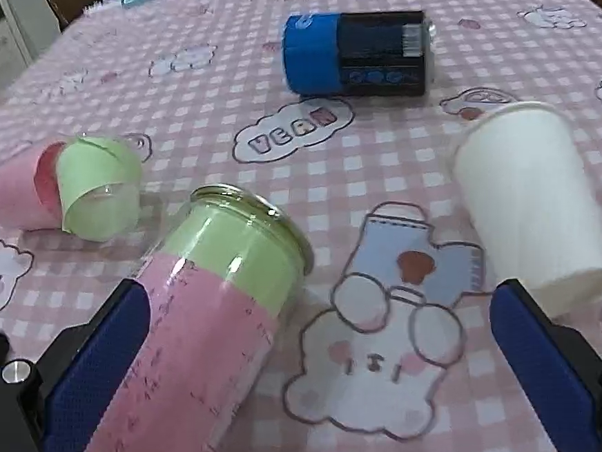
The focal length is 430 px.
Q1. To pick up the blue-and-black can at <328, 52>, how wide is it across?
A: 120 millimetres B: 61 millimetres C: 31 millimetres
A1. B

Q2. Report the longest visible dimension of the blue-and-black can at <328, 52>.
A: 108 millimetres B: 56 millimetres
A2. A

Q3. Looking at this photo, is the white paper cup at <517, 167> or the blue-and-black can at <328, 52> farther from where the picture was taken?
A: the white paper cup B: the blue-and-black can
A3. B

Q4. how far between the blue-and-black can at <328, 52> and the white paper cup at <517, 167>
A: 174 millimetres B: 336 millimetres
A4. A

